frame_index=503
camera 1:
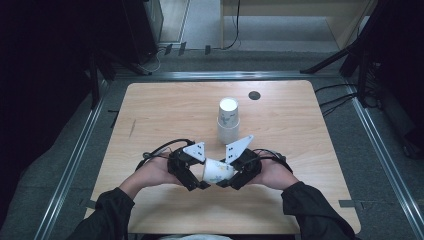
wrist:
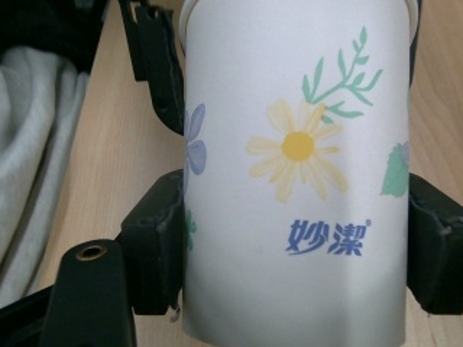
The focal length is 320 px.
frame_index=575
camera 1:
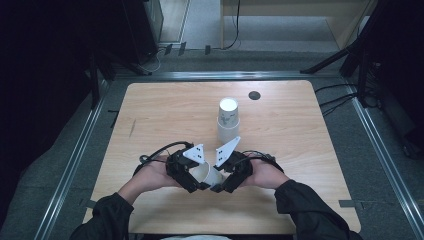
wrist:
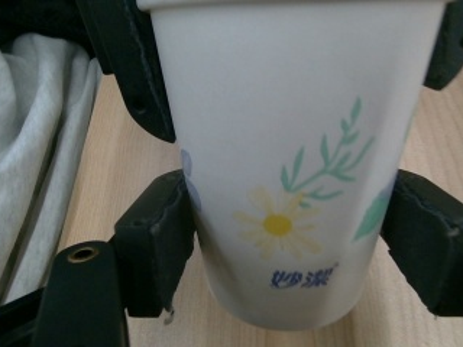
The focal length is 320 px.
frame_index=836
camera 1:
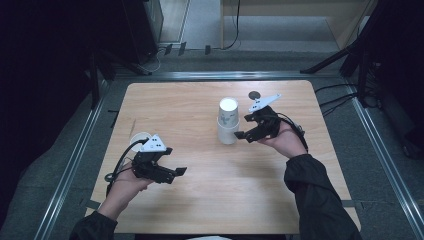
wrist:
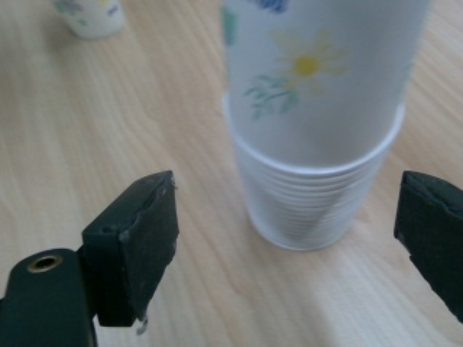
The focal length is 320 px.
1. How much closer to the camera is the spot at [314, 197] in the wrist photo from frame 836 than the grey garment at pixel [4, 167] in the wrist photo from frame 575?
61 mm
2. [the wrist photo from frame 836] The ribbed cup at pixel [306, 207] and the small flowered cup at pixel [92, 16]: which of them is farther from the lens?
the small flowered cup
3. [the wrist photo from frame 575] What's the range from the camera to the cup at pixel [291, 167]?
about 61 mm
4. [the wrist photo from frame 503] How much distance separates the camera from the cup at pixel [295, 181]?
about 64 mm
